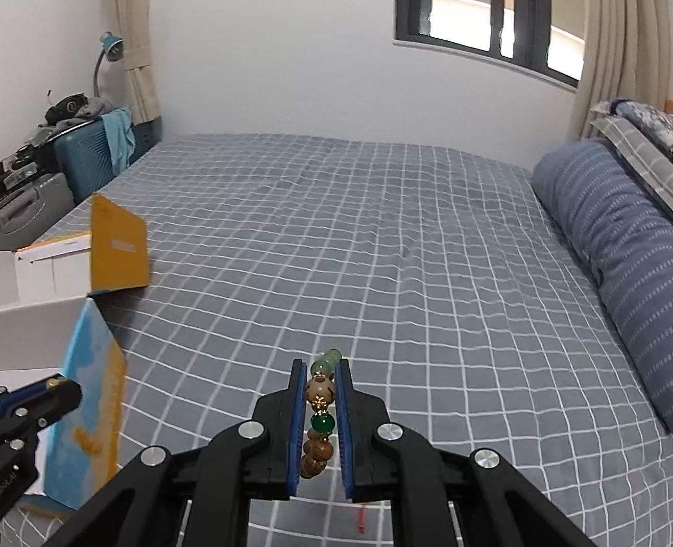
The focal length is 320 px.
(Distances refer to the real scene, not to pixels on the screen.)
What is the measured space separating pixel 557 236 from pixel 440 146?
53.0 cm

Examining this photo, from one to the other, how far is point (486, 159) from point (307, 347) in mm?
973

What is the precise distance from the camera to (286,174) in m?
0.890

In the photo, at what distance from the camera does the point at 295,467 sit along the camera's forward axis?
0.204 feet

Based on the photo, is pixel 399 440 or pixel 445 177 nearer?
pixel 399 440

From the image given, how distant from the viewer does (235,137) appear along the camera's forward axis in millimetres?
1086

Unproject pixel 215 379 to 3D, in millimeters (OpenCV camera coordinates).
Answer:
(-146, 127, 346)

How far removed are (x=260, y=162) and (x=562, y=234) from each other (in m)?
0.949

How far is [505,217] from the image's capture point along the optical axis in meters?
0.775

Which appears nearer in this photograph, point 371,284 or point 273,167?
point 371,284

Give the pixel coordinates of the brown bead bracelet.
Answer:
[319, 420]

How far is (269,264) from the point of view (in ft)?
1.831

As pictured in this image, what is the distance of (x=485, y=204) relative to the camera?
815mm

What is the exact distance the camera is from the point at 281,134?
109.9cm

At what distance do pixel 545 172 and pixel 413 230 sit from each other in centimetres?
52.2

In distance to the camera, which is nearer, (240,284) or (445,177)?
(240,284)

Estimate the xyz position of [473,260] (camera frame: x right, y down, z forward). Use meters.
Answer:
(0.284, -0.030, 0.609)

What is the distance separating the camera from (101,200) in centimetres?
30.5
